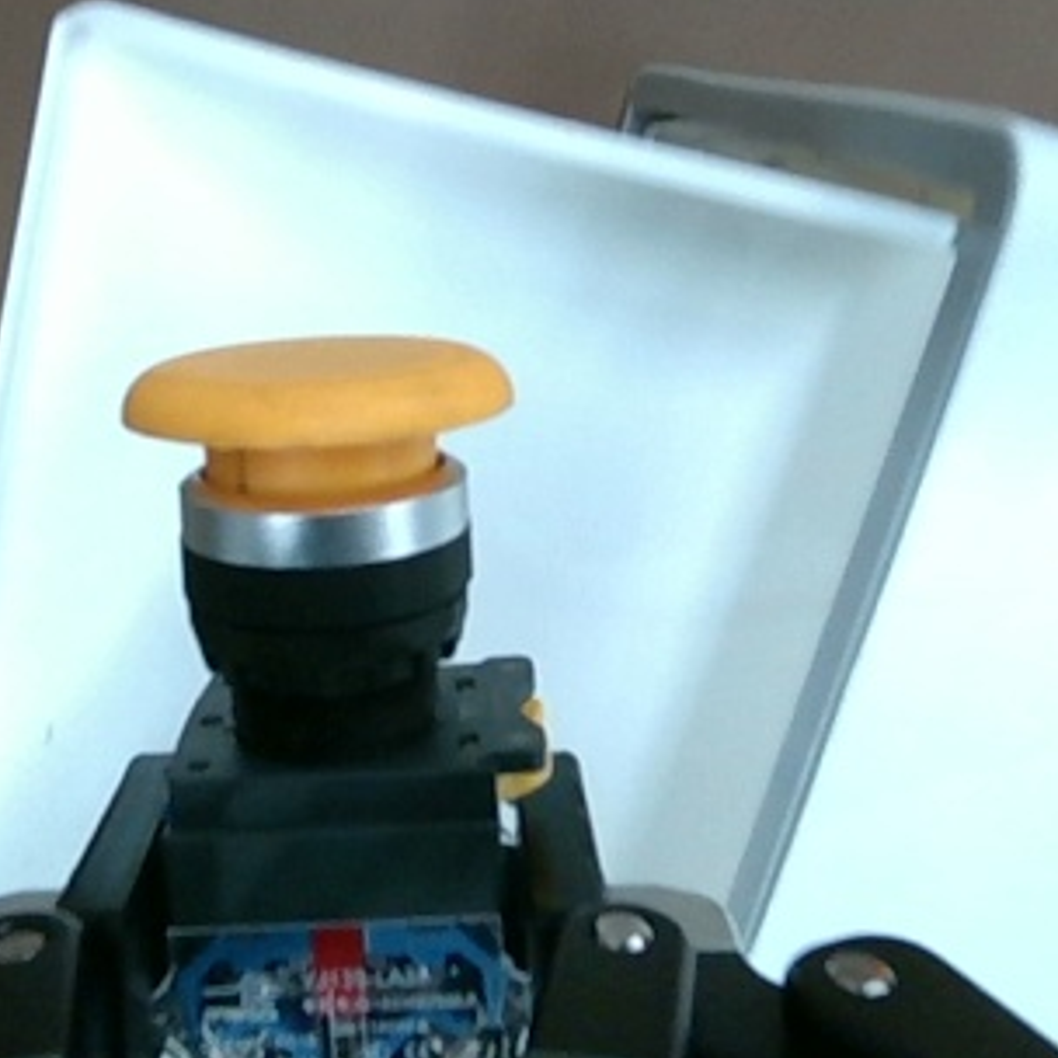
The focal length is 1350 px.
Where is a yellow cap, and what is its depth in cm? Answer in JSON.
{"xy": [304, 422], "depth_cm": 13.1}
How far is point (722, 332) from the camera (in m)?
0.259
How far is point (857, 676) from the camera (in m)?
0.209
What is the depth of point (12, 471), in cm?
26.3
